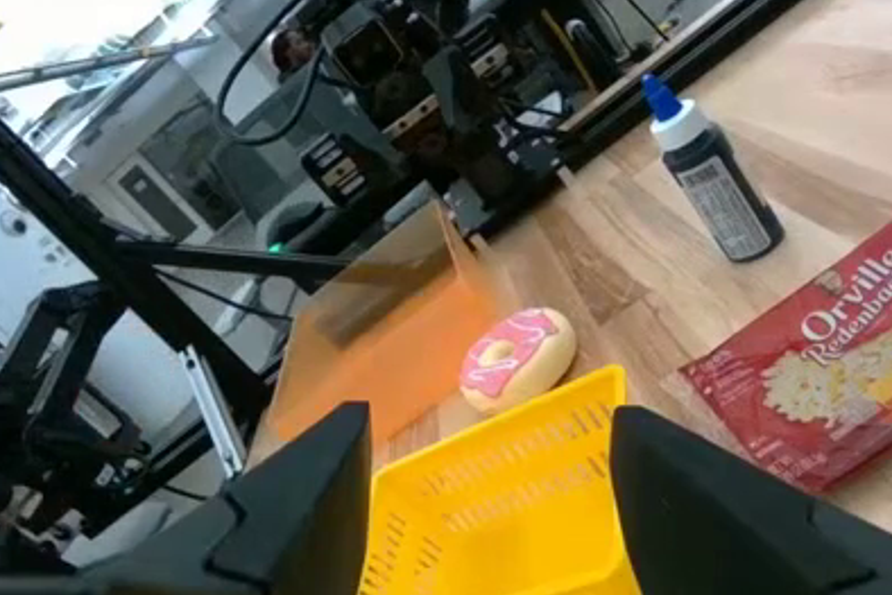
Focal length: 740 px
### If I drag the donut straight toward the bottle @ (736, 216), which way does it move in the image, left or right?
right

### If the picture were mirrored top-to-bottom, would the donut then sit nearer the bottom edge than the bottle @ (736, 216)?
no

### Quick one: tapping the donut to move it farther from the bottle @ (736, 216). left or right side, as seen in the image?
right

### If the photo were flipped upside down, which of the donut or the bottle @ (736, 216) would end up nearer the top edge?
the donut

